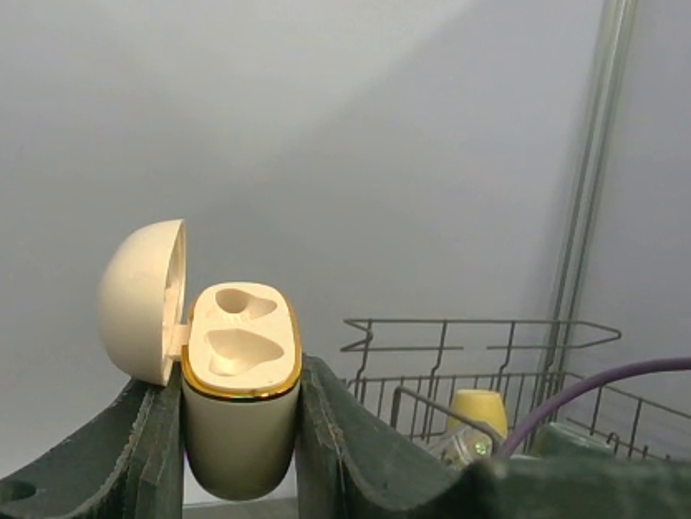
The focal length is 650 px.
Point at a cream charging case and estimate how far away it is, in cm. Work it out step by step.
Position in the image: (239, 352)
Edge pixels: (131, 236), (291, 458)
Apparent span = sqrt((291 - 131)^2 + (458 - 236)^2) = 274 px
Actual span: about 5.2 cm
Distance from the camera = focal length * actual span / apparent span = 650 * 5.2 / 274 = 12.3 cm
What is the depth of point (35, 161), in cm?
65.9
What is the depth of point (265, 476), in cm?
12.3
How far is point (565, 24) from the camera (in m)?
0.910
